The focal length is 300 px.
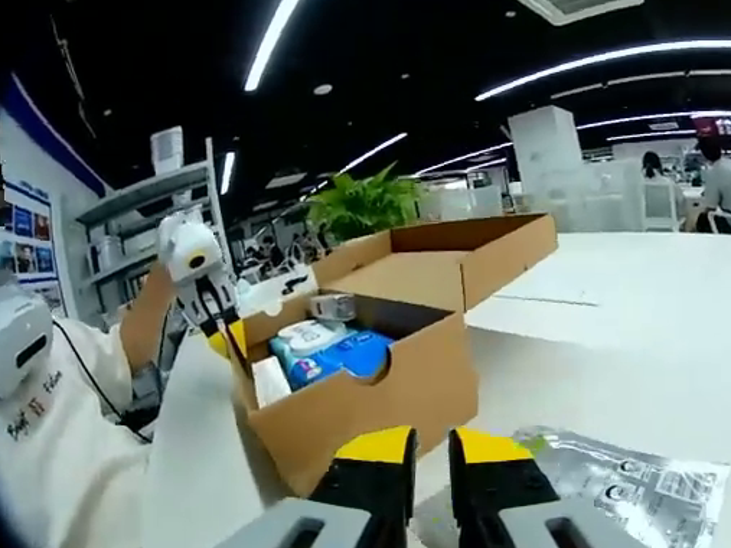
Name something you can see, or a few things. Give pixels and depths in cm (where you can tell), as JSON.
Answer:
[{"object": "clear plastic bag", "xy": [629, 489]}, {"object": "shoe box", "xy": [369, 395], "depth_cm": 16.5}]

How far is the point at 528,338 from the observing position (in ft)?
1.013

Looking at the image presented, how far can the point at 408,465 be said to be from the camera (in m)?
0.079

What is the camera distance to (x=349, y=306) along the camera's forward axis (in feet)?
1.123

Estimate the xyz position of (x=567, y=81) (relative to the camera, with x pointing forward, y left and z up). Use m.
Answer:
(3.057, -2.760, 2.955)

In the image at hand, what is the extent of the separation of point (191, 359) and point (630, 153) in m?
6.027

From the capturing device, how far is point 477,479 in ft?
0.214

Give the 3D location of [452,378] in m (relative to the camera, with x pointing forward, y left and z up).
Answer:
(0.197, -0.059, -0.073)

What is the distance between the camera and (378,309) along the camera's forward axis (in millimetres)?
302

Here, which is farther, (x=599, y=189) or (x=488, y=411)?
(x=599, y=189)

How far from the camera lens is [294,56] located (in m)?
2.299

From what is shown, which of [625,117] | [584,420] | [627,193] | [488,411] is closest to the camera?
[584,420]

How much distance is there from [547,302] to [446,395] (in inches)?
11.42

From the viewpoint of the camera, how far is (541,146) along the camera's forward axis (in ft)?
14.456

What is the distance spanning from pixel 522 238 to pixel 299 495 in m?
0.252

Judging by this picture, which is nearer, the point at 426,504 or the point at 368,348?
the point at 426,504

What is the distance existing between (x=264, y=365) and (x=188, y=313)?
0.168m

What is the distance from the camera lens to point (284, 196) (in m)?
5.285
